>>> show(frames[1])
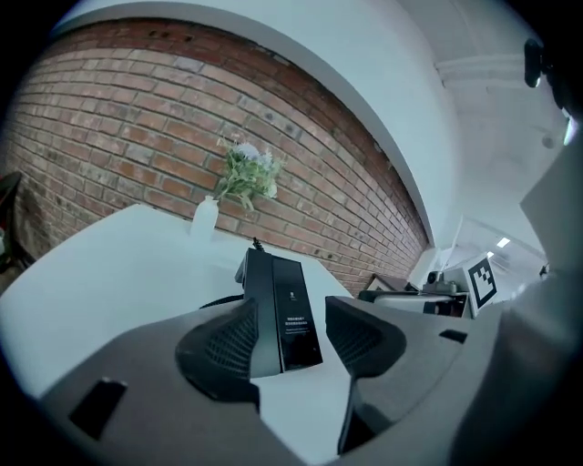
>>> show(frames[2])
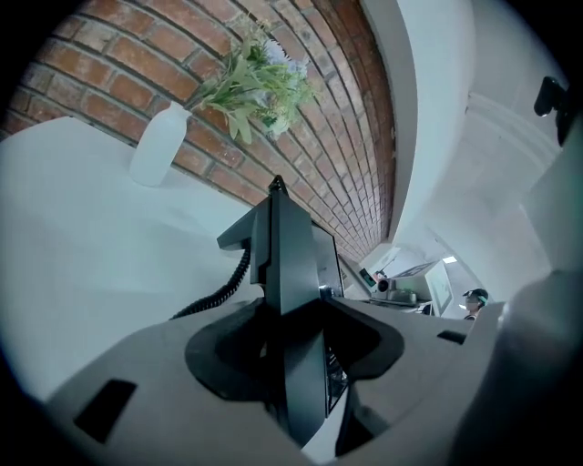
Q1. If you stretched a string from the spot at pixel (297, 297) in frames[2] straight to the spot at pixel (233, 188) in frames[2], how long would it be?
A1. Around 35.9 cm.

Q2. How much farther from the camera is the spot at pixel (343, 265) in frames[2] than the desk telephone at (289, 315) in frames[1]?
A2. 94.7 cm.

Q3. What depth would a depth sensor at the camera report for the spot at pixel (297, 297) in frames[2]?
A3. Around 9.6 cm.

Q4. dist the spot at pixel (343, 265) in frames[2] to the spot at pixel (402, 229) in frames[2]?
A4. Around 121.8 cm.

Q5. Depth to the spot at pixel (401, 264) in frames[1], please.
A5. Around 134.1 cm.

